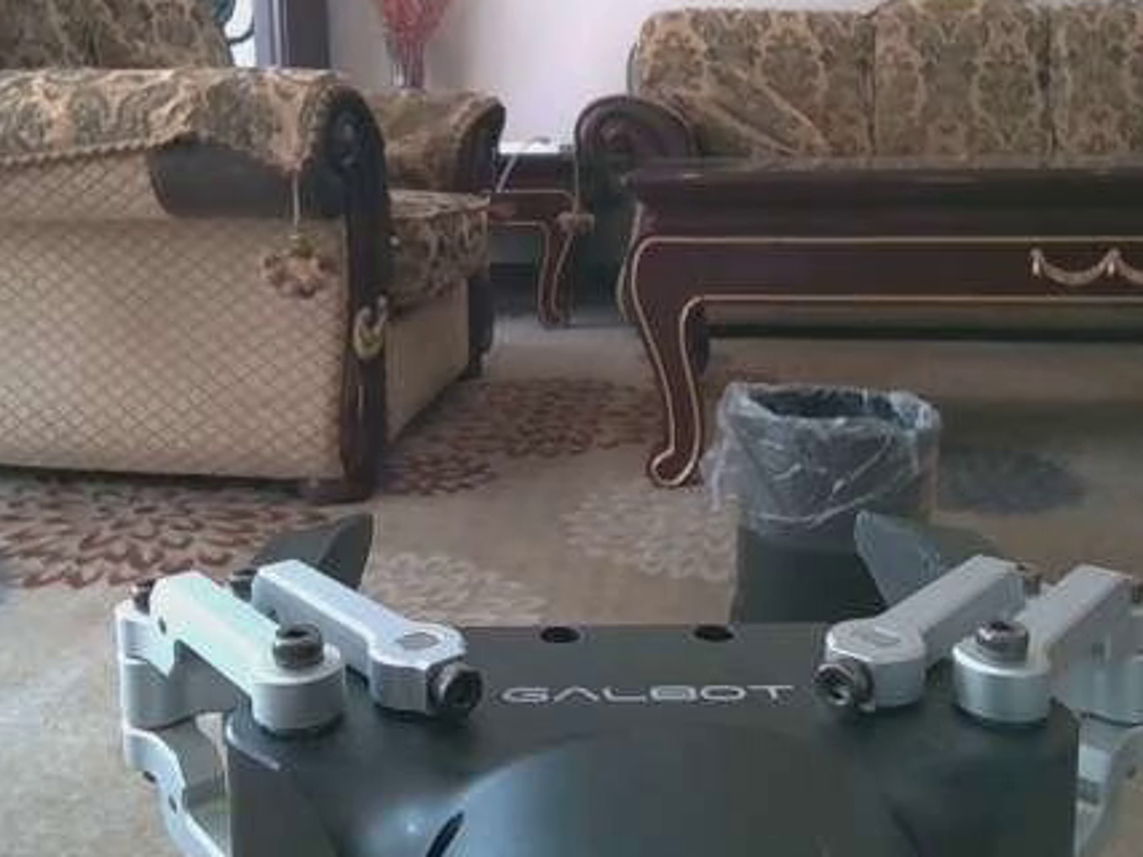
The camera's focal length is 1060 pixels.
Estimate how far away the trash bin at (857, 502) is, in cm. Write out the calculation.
Actual size ≈ 20.1 cm
Edge pixels: (737, 502), (930, 502)
Size in pixels = 930 − 737 = 193 px
Distance from the camera = focal length × actual size / size in pixels = 1060 × 20.1 / 193 = 110.4 cm
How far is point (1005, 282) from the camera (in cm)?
159.9
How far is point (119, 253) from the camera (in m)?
1.635
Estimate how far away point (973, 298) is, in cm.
159.8
